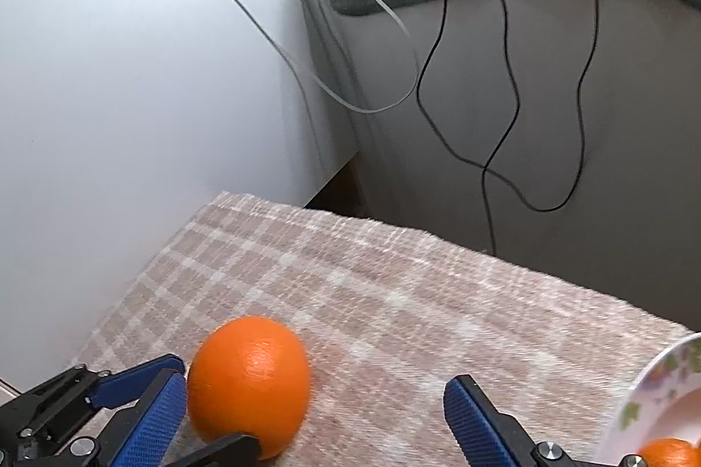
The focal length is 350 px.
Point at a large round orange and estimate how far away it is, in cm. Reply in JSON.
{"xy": [247, 382], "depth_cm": 14.9}
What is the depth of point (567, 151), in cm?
33.1
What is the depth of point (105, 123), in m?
0.28
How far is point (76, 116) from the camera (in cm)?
25.6
